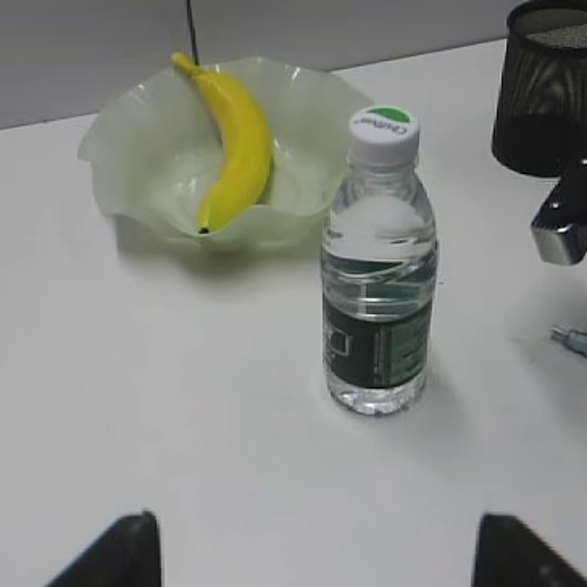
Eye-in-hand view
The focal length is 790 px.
(1) Which direction should a lid resting on the banana be shifted in the image to cover the bottle near (381,233) instead, left or right?
Solution: Right
(2) Viewing this photo the right way up, on which side of the banana does the bottle near (381,233) appear: right or left?
Solution: Right
(3) In a camera coordinate system whose z axis points into the scene, would the banana sit at a higher z than the bottle near (381,233)?
Solution: Yes
